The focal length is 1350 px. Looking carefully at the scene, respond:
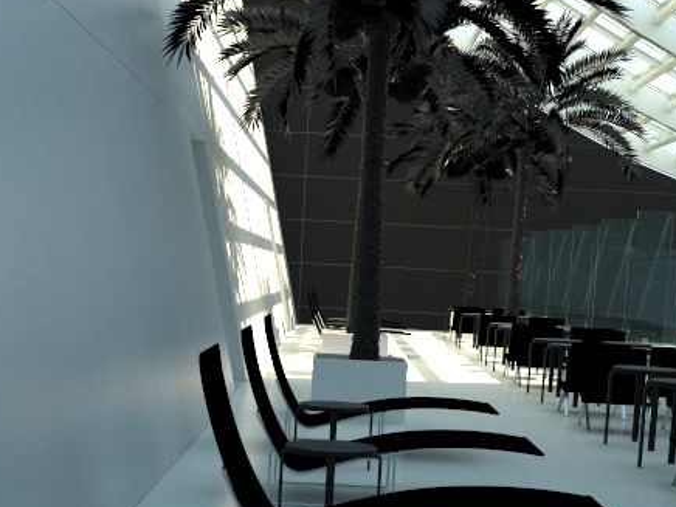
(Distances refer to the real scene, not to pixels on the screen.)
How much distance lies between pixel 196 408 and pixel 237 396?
384 centimetres

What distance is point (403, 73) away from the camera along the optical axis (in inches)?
828

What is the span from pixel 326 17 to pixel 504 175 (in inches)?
906

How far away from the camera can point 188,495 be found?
9.03 m

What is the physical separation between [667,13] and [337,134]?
24.1 ft

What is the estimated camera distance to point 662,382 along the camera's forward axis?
11546mm

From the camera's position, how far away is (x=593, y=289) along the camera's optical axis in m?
25.5

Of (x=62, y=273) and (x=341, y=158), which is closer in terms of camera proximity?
(x=62, y=273)

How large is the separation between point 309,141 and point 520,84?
735 inches

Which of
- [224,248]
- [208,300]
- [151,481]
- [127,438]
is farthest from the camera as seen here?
[224,248]

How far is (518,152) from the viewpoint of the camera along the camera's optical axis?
91.8ft

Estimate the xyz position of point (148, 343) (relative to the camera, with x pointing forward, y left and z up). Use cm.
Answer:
(1031, 145, -69)

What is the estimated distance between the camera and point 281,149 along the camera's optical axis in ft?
129

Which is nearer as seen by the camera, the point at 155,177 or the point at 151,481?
the point at 151,481

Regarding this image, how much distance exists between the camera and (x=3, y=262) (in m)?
6.35

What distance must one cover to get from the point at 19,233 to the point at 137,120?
539 cm

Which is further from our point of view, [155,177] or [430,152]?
[430,152]

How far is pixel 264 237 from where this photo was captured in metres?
29.5

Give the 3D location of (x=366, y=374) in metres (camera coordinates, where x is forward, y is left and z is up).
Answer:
(14.17, -0.30, -1.27)

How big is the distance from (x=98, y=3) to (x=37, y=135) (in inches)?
141

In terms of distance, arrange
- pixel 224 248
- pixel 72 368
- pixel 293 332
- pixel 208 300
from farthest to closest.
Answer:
pixel 293 332 → pixel 224 248 → pixel 208 300 → pixel 72 368

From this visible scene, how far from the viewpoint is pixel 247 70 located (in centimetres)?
3513

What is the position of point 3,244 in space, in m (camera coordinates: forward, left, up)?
(6.42, 1.58, 0.04)
